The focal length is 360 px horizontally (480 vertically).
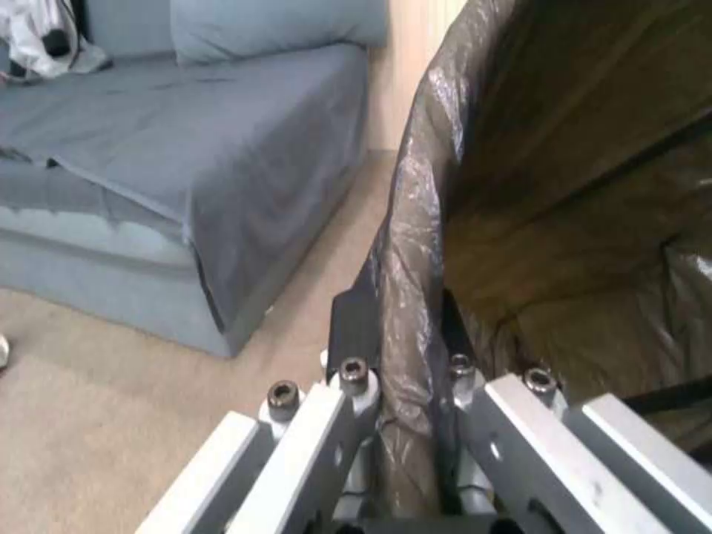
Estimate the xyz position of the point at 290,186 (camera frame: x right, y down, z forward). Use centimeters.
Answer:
(-13.2, -12.8, 73.2)

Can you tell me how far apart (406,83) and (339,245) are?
48.5 cm

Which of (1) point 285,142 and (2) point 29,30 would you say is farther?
(2) point 29,30

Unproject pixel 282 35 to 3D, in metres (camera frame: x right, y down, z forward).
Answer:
(-0.205, -0.489, 1.002)

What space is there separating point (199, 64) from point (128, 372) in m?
0.71

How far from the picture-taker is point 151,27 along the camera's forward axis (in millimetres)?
1206

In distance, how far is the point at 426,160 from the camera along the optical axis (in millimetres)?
112

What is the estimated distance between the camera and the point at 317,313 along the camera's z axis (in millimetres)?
783

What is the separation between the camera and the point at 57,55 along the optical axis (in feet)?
4.06

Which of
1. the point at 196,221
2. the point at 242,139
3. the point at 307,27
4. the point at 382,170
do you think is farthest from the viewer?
the point at 382,170

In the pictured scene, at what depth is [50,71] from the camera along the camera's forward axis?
122.4 cm

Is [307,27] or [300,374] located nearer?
[300,374]

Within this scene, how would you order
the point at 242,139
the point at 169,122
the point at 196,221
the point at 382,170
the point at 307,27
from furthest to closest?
the point at 382,170, the point at 307,27, the point at 169,122, the point at 242,139, the point at 196,221

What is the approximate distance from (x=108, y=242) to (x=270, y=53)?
0.60 meters

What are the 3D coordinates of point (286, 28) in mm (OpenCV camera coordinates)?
(-191, -499, 994)

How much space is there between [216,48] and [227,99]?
34.9 cm

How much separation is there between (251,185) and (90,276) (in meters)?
0.41

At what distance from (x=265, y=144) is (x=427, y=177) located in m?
0.60

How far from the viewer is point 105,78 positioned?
1124mm

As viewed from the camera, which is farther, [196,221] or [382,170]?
[382,170]

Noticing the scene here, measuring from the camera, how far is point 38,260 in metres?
0.82

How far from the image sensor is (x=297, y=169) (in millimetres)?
755

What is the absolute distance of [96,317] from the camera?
837 mm
